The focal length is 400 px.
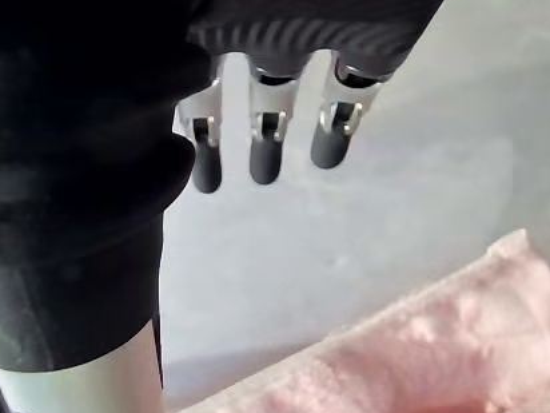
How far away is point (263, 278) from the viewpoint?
0.275 metres

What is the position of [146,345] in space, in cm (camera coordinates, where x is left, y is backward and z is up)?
(2.8, -8.6, -3.0)

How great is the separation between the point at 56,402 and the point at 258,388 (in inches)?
8.62

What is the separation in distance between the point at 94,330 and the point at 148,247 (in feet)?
0.060

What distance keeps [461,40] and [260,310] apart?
0.737 feet

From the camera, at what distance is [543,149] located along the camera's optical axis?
0.286 m

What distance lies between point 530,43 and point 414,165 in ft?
0.363

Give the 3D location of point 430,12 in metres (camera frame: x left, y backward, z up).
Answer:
(-0.032, -0.087, 0.041)

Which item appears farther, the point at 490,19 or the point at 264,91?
the point at 490,19

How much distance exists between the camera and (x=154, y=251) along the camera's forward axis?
77 millimetres

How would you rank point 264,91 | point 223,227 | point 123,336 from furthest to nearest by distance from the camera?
point 223,227 > point 264,91 > point 123,336

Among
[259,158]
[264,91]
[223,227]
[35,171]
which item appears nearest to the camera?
[35,171]

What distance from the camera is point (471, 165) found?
0.928ft

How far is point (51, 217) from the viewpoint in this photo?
5.7 cm

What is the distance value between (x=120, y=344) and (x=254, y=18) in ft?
0.224

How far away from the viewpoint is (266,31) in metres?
0.081

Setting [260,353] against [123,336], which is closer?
[123,336]

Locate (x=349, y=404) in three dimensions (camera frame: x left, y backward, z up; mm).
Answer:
(-50, -281, -134)

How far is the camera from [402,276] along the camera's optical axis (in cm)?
28.2

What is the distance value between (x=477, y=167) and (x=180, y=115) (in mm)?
216

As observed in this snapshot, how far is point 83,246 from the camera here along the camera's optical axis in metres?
0.062

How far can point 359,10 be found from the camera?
0.081m

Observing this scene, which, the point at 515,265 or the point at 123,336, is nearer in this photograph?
the point at 123,336
